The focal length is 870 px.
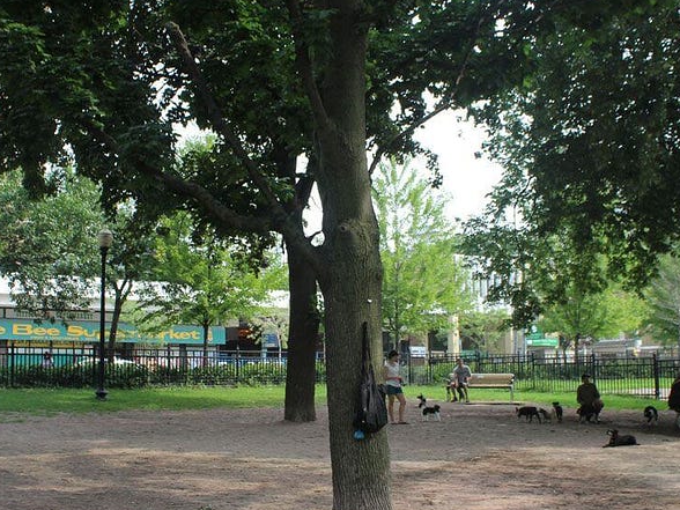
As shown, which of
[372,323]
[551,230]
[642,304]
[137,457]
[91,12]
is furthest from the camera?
[642,304]

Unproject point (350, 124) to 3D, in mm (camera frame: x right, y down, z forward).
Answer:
(100, -1225, 8119)

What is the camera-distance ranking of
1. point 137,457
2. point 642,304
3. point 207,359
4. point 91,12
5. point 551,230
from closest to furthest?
1. point 91,12
2. point 137,457
3. point 551,230
4. point 207,359
5. point 642,304

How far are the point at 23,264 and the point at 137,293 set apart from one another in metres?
5.17

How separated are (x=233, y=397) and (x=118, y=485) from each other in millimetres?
16996

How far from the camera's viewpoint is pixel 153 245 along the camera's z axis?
35498 mm

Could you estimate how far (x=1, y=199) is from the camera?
34248 millimetres

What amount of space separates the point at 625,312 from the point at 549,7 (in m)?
40.4

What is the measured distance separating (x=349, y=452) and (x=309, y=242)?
78.8 inches

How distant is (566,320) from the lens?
45258mm

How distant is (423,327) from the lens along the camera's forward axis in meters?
41.8

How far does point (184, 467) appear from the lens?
39.9 feet

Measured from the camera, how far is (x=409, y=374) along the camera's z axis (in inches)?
1632

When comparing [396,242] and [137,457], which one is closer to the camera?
[137,457]

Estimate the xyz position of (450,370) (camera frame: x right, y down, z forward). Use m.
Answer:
(5.13, 5.39, 41.20)

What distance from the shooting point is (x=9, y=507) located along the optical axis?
348 inches

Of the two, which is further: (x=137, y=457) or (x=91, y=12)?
(x=137, y=457)

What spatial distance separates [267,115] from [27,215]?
27.4 metres

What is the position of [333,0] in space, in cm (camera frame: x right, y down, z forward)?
(-6, -241, 816)

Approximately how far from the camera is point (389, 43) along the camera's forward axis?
1273 centimetres

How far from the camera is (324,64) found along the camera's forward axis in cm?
947

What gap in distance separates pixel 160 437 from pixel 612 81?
10.6m
